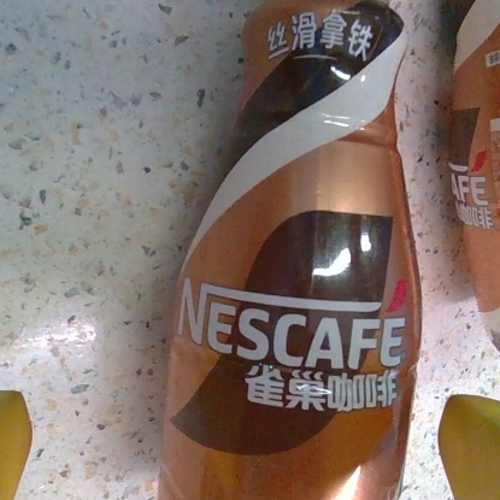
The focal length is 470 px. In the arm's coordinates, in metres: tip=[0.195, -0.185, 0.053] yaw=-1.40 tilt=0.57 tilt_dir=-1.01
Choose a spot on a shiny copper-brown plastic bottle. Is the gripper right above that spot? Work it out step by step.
Shiny copper-brown plastic bottle: at (305, 322)
Where the gripper would land: (232, 419)
Offset right in the image ~ 0.011 m
Offset up in the image ~ 0.021 m
Image right, in the arm's axes = (cos(yaw), sin(yaw)) = (cos(-1.40), sin(-1.40)) = (0.170, -0.985)
Image up, in the arm's axes = (-sin(yaw), cos(yaw)) = (0.985, 0.170)
Move = offset right * image right + offset up * image up = 0.011 * (0.170, -0.985) + 0.021 * (0.985, 0.170) = (0.023, -0.007) m
Goal = tip + move = (0.195, -0.185) + (0.023, -0.007) = (0.218, -0.192) m
Distance to move = sqrt(0.023**2 + (-0.007)**2) = 0.024 m
Lined up (within 0.02 m)? 0.024 >= 0.02, so no
